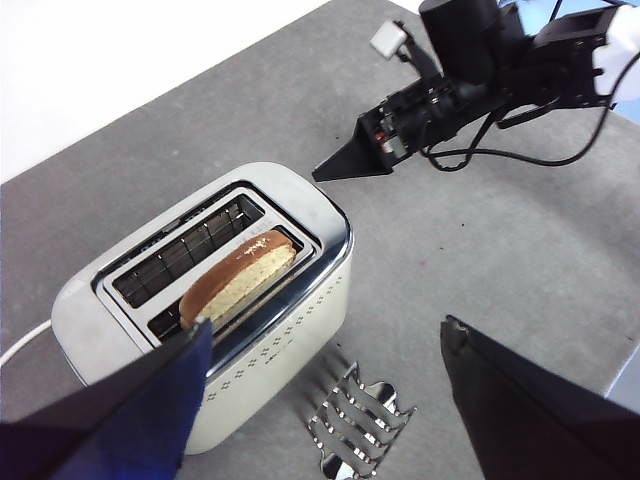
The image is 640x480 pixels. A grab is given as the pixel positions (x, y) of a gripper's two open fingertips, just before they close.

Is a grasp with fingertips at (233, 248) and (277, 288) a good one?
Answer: Yes

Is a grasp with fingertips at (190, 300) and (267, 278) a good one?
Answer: No

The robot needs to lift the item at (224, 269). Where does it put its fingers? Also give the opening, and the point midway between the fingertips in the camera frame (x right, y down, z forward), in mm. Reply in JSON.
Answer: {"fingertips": [[220, 254], [262, 304]], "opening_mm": 59, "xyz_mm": [-68, 30, 357]}

